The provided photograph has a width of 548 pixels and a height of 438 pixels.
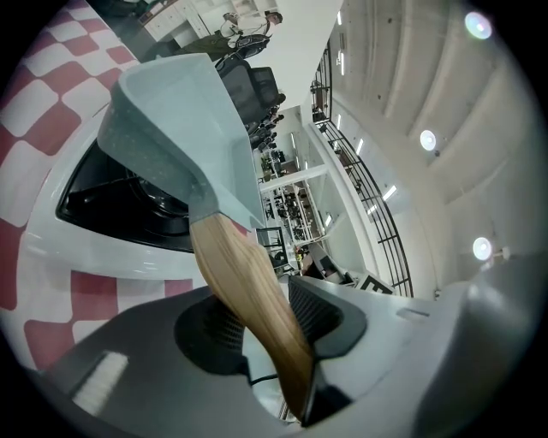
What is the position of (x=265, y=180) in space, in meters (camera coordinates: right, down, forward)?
(-0.230, -1.384, 4.737)

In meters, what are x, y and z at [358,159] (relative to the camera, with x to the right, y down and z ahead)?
(3.144, -2.126, 3.969)

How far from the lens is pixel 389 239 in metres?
2.933

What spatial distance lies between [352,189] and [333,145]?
238.3 cm

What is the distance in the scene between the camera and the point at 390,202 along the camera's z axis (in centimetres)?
484.1

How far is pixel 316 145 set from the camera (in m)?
4.313

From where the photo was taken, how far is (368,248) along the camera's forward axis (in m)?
2.990

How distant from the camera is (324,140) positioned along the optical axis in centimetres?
420.5

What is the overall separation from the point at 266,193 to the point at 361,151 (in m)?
5.902

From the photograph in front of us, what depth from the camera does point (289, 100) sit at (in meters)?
2.595

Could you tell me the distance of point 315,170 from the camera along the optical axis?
3985mm

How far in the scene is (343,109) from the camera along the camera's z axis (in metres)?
5.295

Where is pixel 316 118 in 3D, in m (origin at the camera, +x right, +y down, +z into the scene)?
(1.958, -4.393, 4.719)

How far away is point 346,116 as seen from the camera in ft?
18.224

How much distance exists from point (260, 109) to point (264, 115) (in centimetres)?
7.2

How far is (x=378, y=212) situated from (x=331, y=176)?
1827 mm
